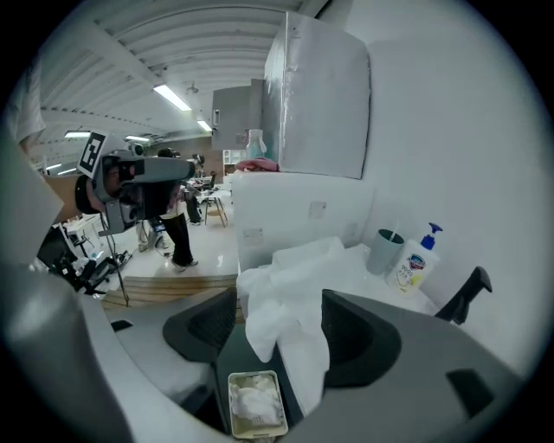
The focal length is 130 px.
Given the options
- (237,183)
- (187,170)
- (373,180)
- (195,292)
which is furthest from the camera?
(195,292)

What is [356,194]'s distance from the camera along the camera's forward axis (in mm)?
416

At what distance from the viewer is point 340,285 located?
0.230 m

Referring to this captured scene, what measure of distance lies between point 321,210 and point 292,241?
0.139 metres

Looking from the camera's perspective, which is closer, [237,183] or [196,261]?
[237,183]

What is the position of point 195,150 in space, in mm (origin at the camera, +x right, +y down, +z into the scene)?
(-2893, -2583, 3777)

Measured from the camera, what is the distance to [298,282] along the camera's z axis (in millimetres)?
201

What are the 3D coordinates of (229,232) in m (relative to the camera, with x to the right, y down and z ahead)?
(-0.923, 0.152, 2.429)

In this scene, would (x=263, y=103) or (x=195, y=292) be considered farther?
(x=195, y=292)

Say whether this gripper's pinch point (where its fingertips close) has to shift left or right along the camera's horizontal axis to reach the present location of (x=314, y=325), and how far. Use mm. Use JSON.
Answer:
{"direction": "right", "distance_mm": 75}

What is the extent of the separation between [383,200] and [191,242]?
8.289ft

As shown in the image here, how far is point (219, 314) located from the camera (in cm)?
6.5

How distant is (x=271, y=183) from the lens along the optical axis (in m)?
0.335

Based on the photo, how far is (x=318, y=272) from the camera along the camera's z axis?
210 mm

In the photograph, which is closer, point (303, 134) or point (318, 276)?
point (318, 276)

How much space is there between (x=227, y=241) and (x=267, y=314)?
2.097m

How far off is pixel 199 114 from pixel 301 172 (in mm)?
4092

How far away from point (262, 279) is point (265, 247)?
0.162m

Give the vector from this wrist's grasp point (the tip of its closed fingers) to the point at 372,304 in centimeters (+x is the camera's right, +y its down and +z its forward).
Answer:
(5.9, -0.9, -5.1)

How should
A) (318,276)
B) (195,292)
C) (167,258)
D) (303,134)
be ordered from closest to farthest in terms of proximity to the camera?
(318,276) → (303,134) → (195,292) → (167,258)

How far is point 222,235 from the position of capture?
2.299 meters

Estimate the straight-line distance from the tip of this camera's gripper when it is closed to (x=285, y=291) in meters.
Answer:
0.107

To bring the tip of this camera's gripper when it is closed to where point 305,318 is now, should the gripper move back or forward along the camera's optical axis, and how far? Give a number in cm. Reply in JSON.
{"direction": "forward", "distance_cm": 9.2}

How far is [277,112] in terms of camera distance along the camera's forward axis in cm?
35.2

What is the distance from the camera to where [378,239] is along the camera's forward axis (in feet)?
0.981

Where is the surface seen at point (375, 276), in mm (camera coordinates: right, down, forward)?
(291, 155, 321)

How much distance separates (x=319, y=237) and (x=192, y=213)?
119.85 inches
